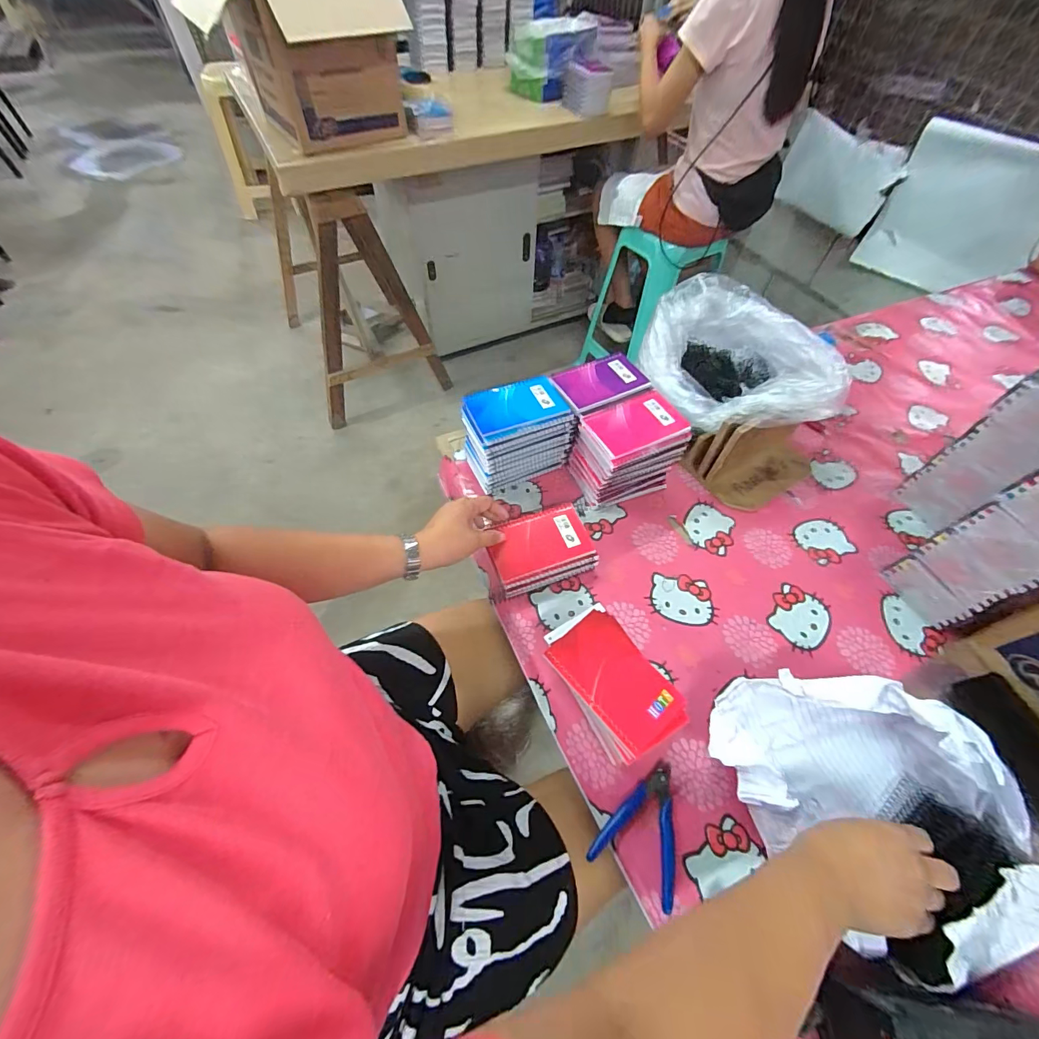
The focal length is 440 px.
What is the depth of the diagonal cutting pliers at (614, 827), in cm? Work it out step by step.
Opposite edges: (666, 764), (666, 915)
Real size parallel to the image plane: about 15.6 cm
Size in pixels = 915 - 764 = 151 px
Depth = focal length * real size / size in pixels = 440 * 15.6 / 151 = 45.5 cm
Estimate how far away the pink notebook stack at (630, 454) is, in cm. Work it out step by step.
Opposite edges: (570, 473), (690, 425)
Real size parallel to the image plane: about 19.5 cm
Size in pixels = sqrt((690 - 570)^2 + (473 - 425)^2) = 129 px
Depth = focal length * real size / size in pixels = 440 * 19.5 / 129 = 66.5 cm
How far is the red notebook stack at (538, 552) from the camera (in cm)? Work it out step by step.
Opposite edges: (483, 570), (588, 531)
Real size parallel to the image plane: about 15.5 cm
Size in pixels = sqrt((588 - 483)^2 + (570 - 531)^2) = 112 px
Depth = focal length * real size / size in pixels = 440 * 15.5 / 112 = 60.9 cm
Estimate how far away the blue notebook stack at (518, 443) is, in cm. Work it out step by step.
Opposite edges: (466, 458), (571, 408)
Real size parallel to the image plane: about 17.7 cm
Size in pixels = sqrt((571 - 466)^2 + (458 - 408)^2) = 116 px
Depth = focal length * real size / size in pixels = 440 * 17.7 / 116 = 67.1 cm
